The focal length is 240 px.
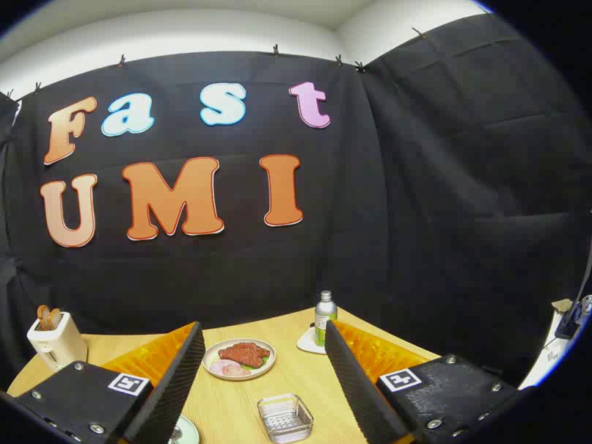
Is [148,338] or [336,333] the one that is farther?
[148,338]

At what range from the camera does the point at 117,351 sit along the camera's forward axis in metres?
0.478

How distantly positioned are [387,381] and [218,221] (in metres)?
0.851

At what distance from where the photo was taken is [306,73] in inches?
41.92

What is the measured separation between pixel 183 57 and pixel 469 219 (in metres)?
1.539

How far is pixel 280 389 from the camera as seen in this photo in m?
0.400

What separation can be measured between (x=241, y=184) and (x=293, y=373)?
2.459 feet

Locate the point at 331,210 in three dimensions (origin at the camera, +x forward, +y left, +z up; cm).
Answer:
(103.0, -15.3, 5.4)

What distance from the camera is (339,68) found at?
45.61 inches

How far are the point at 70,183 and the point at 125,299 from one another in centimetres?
59.1

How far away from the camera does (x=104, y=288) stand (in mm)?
666

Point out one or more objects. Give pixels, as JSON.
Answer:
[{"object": "pale wooden tabletop", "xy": [228, 423]}]

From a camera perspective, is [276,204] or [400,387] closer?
[400,387]

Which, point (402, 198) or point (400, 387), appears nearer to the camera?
point (400, 387)

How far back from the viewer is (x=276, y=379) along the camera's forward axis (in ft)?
1.443

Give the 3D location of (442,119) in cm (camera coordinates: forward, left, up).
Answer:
(85.7, -69.3, 52.9)

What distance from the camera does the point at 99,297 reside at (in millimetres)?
652

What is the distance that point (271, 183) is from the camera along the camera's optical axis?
3.071 ft
